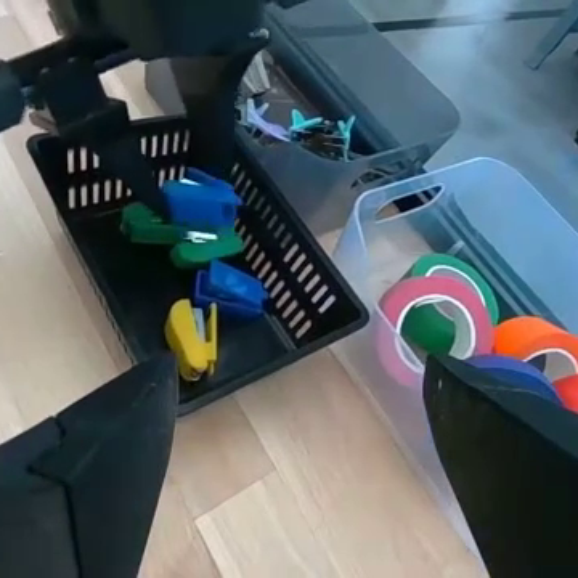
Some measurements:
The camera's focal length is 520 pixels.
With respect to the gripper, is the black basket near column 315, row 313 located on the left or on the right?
right
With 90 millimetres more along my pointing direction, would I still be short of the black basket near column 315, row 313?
Yep
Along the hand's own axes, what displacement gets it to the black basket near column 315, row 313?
19 millimetres right, 55 millimetres down and 160 millimetres forward
